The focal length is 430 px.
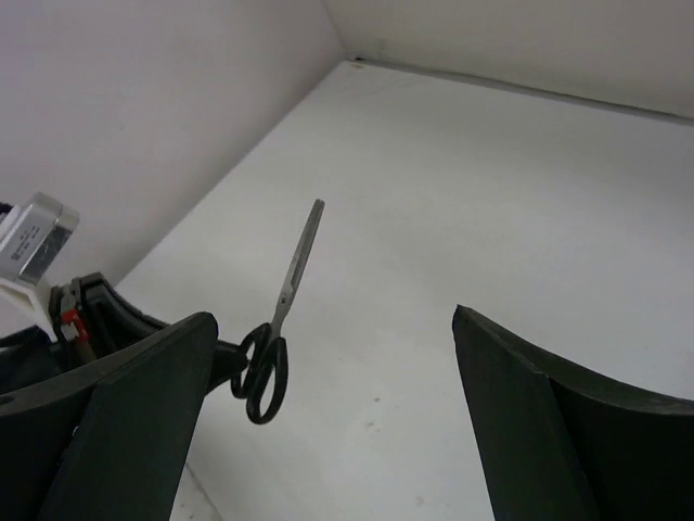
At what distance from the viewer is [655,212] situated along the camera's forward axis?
47.2cm

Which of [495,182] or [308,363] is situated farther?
[495,182]

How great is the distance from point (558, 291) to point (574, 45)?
341mm

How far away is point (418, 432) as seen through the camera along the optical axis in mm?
439

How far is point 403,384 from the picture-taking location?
18.60 inches

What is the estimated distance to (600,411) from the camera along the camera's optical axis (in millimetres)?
65

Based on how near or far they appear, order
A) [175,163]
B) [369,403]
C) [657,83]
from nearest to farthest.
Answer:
[369,403] < [657,83] < [175,163]

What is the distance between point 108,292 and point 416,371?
12.69 inches

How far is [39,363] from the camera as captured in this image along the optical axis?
0.785 feet

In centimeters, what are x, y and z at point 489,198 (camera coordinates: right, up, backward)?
(18.6, 8.7, -56.7)

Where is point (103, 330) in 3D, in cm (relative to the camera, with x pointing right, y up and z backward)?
(-14.3, -3.9, -24.8)

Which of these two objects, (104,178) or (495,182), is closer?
(495,182)

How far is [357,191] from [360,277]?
0.159 meters

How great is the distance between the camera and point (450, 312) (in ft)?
1.635

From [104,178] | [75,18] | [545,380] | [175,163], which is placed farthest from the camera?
[175,163]

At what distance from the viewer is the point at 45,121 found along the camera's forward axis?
2.085 ft

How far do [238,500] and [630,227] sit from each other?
1.744 feet

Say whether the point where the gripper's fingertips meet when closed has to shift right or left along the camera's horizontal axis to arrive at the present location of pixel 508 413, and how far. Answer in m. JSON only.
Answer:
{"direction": "right", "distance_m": 0.043}

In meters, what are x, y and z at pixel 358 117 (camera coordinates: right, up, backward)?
(0.017, 0.261, -0.767)

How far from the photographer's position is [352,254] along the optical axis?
0.600 m

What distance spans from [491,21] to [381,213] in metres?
0.323

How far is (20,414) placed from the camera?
6.4 centimetres

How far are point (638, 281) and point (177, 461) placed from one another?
475 mm

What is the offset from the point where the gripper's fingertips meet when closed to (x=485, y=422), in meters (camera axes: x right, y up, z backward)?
(0.043, -0.025, 0.032)

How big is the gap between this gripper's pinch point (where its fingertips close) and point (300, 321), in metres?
0.429

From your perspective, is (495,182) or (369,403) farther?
(495,182)

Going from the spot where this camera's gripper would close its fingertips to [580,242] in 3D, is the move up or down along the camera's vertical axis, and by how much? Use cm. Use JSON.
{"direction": "up", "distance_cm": 4.3}
